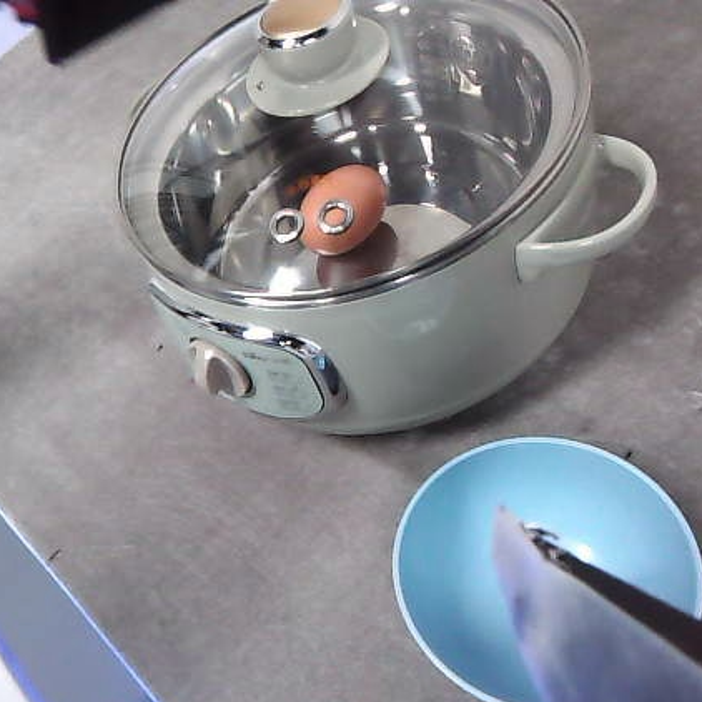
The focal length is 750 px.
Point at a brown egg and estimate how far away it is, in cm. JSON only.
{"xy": [343, 207], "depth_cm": 41.3}
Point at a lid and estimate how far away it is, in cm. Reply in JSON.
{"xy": [466, 117], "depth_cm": 42.7}
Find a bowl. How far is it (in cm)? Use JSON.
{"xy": [609, 514], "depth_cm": 33.7}
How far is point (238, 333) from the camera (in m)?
0.352
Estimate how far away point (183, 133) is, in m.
0.433
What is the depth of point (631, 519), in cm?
32.7
